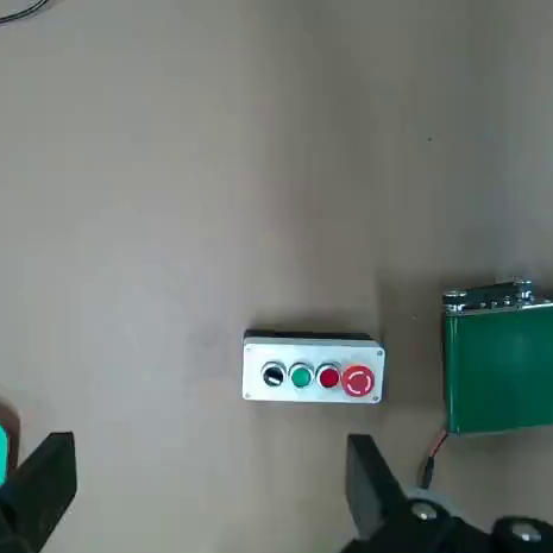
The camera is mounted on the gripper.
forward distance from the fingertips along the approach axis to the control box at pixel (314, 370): 390 mm
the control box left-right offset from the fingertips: right: 92 mm
